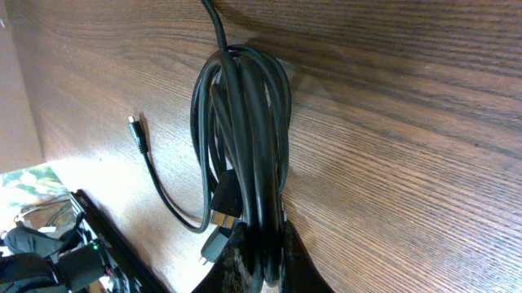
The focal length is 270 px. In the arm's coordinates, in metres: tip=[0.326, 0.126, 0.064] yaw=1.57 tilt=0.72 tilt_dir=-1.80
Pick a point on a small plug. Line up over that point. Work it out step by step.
Small plug: at (134, 124)
Spot straight below the gripper: (347, 178)
Offset right in the image ≈ -0.253 m
Offset up in the image ≈ -0.002 m
Image right, in the arm's axes = (cos(yaw), sin(yaw)) = (cos(1.57), sin(1.57)) = (0.001, 1.000)
Image up, in the arm's axes = (-sin(yaw), cos(yaw)) = (-1.000, 0.001)
Move = offset right × image right + offset up × image up = -0.253 × (0.001, 1.000) + (-0.002) × (-1.000, 0.001) = (0.002, -0.253) m
Target = tip + move = (0.326, 0.126) + (0.002, -0.253) = (0.328, -0.127) m
Distance to move = √(0.002² + (-0.253)²) = 0.253 m
Lined up before moving (within 0.02 m)? 0.253 ≥ 0.02, so no
